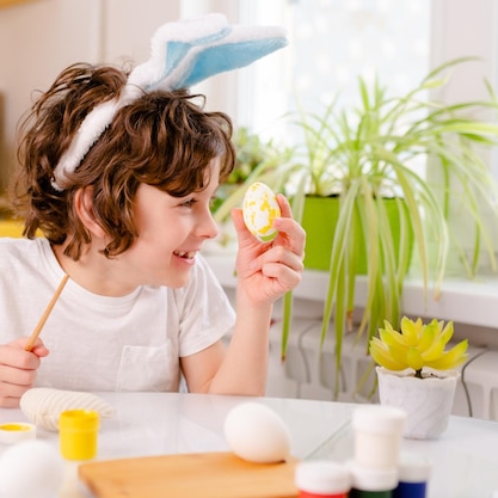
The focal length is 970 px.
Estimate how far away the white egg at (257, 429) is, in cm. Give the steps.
Endpoints: (223, 432), (289, 432)
Actual size ≈ 6.2 cm
Size in pixels = 289 - 223 = 66 px
Depth = focal length × actual size / size in pixels = 970 × 6.2 / 66 = 91.1 cm
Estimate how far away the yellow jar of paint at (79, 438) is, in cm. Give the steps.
Endpoints: (79, 409), (79, 461)
Actual size ≈ 5.2 cm
Size in pixels = 461 - 409 = 52 px
Depth = focal length × actual size / size in pixels = 970 × 5.2 / 52 = 97.0 cm
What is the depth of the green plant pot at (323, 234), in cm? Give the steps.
Endpoints: (304, 230), (412, 230)
Actual size ≈ 21.0 cm
Size in pixels = 412 - 304 = 108 px
Depth = focal length × actual size / size in pixels = 970 × 21.0 / 108 = 188.6 cm
